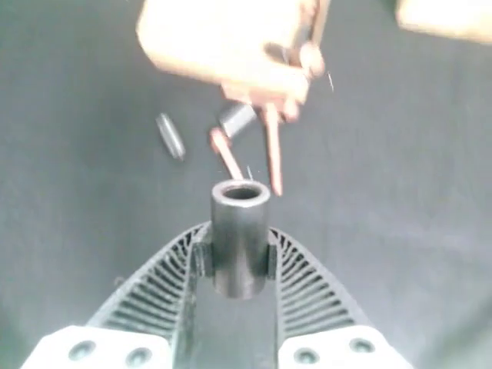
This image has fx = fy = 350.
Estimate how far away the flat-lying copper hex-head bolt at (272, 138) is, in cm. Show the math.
Actual size ≈ 8.3 cm
Endpoints: (271, 104), (275, 192)
Size in pixels = √((275 − 271)² + (192 − 104)²) = 88 px
Distance from the camera = focal length × actual size / size in pixels = 350 × 8.3 / 88 = 33.0 cm
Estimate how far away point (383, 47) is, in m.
0.34
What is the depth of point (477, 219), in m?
0.31
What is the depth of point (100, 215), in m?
0.33
